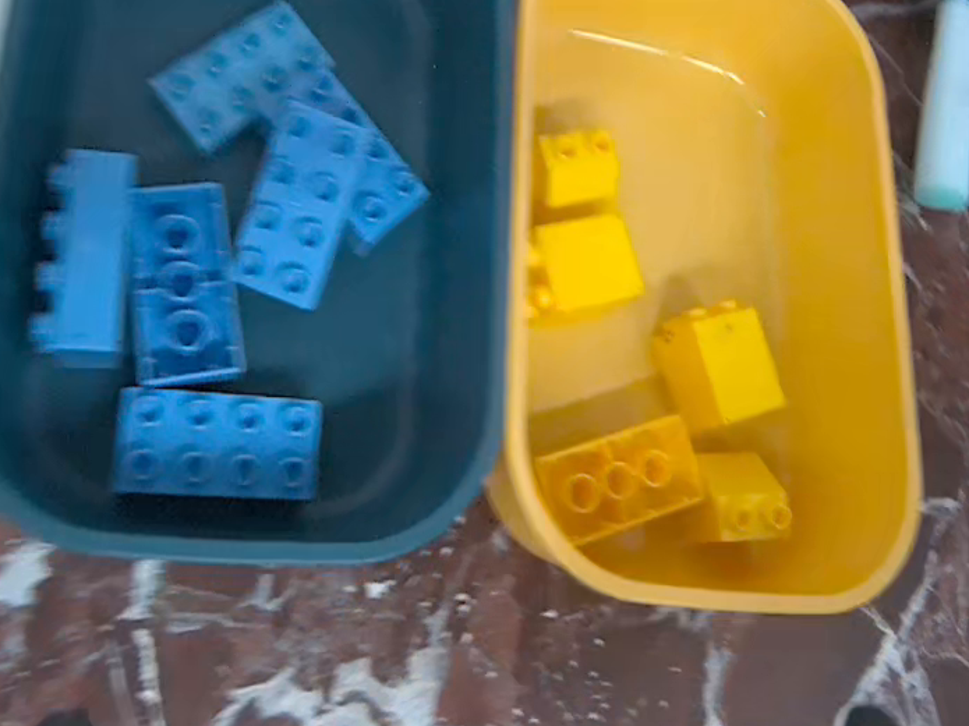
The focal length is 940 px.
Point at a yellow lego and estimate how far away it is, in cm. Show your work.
Position in the image: (713, 353)
Endpoints: (665, 382), (770, 349)
Size in pixels = √((770 − 665)² + (382 − 349)²) = 110 px
Real size ≈ 4.4 cm
Distance = focal length × real size ÷ size in pixels = 940 × 4.4 ÷ 110 = 37.6 cm
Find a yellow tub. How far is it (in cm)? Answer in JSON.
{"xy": [695, 50], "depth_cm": 44.5}
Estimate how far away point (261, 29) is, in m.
0.369
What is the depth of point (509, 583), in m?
0.353
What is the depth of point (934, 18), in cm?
51.5
